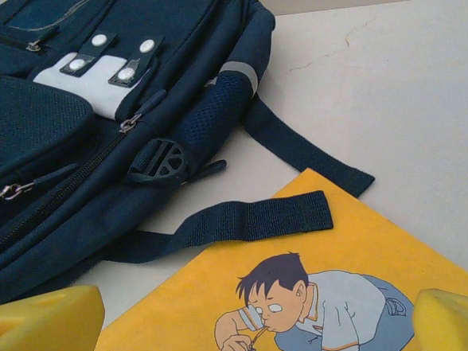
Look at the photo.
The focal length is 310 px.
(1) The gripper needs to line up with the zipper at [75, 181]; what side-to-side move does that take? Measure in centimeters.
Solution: left: 11.1 centimeters
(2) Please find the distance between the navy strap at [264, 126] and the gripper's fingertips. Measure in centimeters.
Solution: 16.7 centimeters
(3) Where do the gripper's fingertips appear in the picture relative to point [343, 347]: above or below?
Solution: above
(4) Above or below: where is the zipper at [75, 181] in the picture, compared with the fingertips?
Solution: above
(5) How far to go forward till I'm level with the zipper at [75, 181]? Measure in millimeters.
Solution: 103 millimeters
